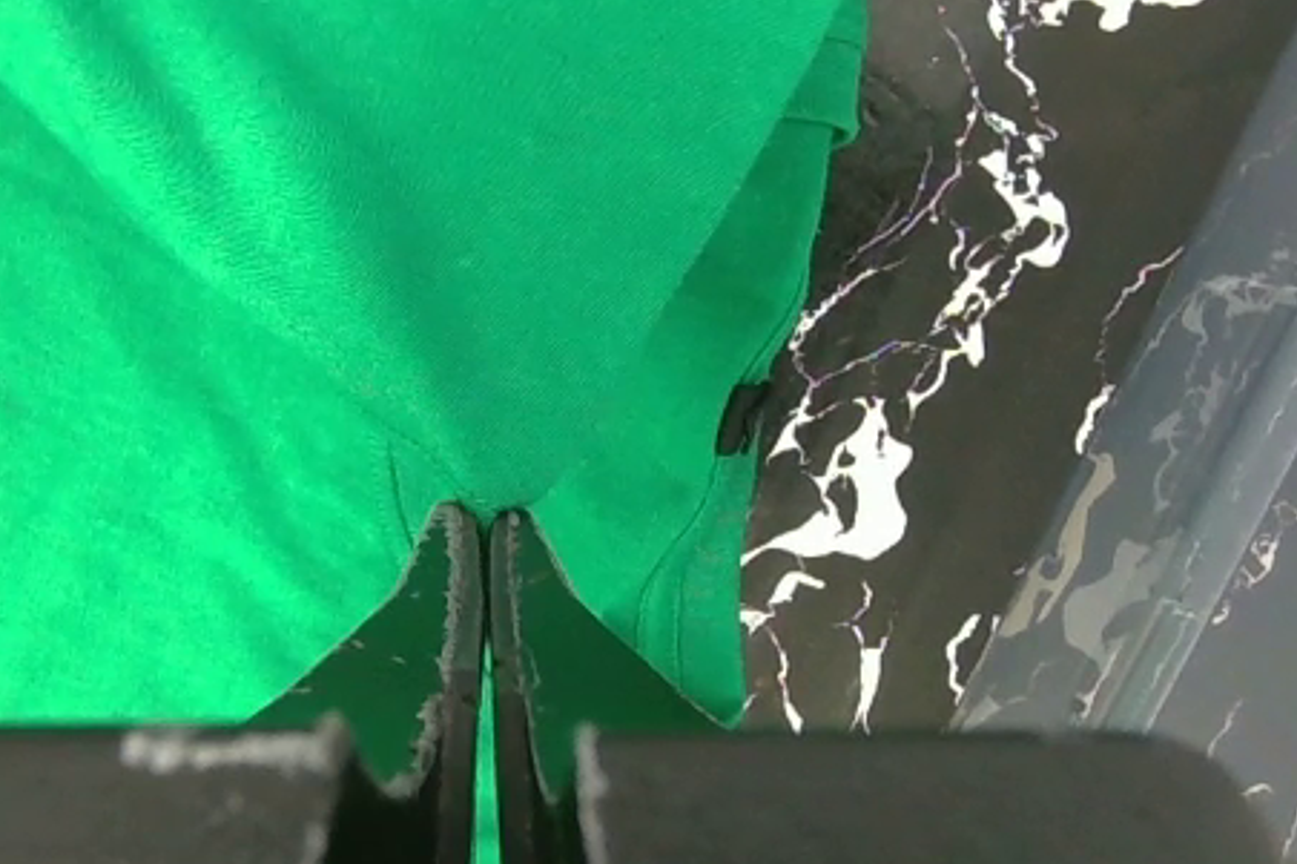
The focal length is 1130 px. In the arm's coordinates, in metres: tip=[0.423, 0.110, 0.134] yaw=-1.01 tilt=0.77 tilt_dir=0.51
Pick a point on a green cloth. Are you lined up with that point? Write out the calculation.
Green cloth: at (173, 136)
Spot straight below the gripper: (466, 417)
Error right in the image ~ -0.053 m
Error up in the image ~ 0.058 m
Image right, in the arm's axes = (cos(yaw), sin(yaw)) = (cos(-1.01), sin(-1.01)) = (0.532, -0.847)
Image up, in the arm's axes = (-sin(yaw), cos(yaw)) = (0.847, 0.532)
Move = error right * image right + error up * image up = -0.053 * (0.532, -0.847) + 0.058 * (0.847, 0.532) = (0.021, 0.076) m
New position = tip + move = (0.423, 0.110) + (0.021, 0.076) = (0.444, 0.186) m
Distance to move = sqrt(0.021**2 + 0.076**2) = 0.079 m
Lined up (within 0.02 m)? 0.079 >= 0.02, so no
